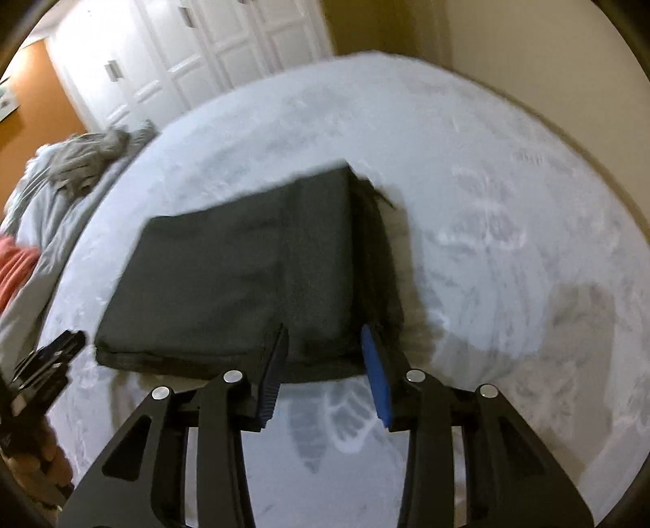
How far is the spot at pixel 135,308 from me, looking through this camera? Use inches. 8.0 inches
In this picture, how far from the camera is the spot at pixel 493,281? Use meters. 0.160 meters
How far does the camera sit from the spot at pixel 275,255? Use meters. 0.177 meters
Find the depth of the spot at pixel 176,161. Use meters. 0.535 meters
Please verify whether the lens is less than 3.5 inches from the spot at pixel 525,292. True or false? false
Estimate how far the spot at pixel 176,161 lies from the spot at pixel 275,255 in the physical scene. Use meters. 0.569 meters
